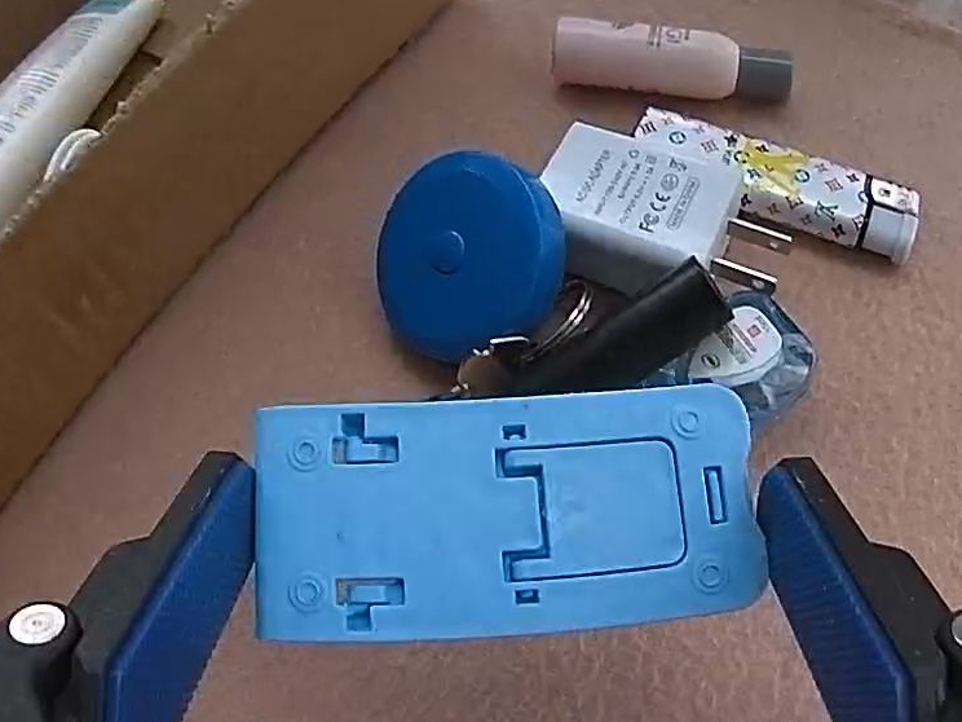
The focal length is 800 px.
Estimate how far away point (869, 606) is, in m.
0.075
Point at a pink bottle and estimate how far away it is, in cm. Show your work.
Location: (591, 52)
Edges: (554, 47), (792, 74)
Apparent span = sqrt((792 - 554)**2 + (74 - 47)**2) = 240 px
True span ~ 7.0 cm
Depth = focal length * true span / apparent span = 800 * 7.0 / 240 = 23.3 cm
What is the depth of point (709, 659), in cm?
14.8
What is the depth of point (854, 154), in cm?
21.6
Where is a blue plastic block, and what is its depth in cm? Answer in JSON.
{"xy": [448, 519], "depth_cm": 11.0}
